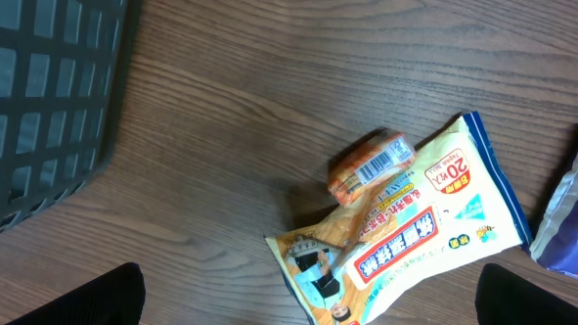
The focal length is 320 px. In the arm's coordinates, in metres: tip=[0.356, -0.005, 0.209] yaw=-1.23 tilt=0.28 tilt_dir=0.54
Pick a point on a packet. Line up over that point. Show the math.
Packet: pixel (432, 217)
Going straight down, the gripper lands at: (316, 164)
Gap right in the picture: about 0.105 m
Gap up in the picture: about -0.040 m
Picture right, in the arm's axes = (cos(yaw), sin(yaw)) = (cos(-1.23), sin(-1.23)) = (0.334, -0.942)
Picture up, in the arm's axes = (-sin(yaw), cos(yaw)) = (0.942, 0.334)
Move = gap right * picture right + gap up * picture up = 0.105 * (0.334, -0.942) + (-0.040) * (0.942, 0.334) = (-0.003, -0.112) m
Target = tip + move = (0.356, -0.005) + (-0.003, -0.112) = (0.353, -0.117) m
Distance to move = sqrt((-0.003)^2 + (-0.112)^2) = 0.112 m
Lined up to begin with (within 0.02 m)? 0.112 >= 0.02, so no
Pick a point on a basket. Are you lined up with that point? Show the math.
Basket: pixel (63, 32)
Going straight down, the gripper lands at: (316, 164)
Gap right in the picture: about -0.158 m
Gap up in the picture: about 0.097 m
Picture right, in the arm's axes = (cos(yaw), sin(yaw)) = (cos(-1.23), sin(-1.23)) = (0.334, -0.942)
Picture up, in the arm's axes = (-sin(yaw), cos(yaw)) = (0.942, 0.334)
Move = gap right * picture right + gap up * picture up = -0.158 * (0.334, -0.942) + 0.097 * (0.942, 0.334) = (0.039, 0.181) m
Target = tip + move = (0.356, -0.005) + (0.039, 0.181) = (0.395, 0.176) m
Distance to move = sqrt(0.039^2 + 0.181^2) = 0.185 m
Lined up (within 0.02 m)? 0.185 >= 0.02, so no
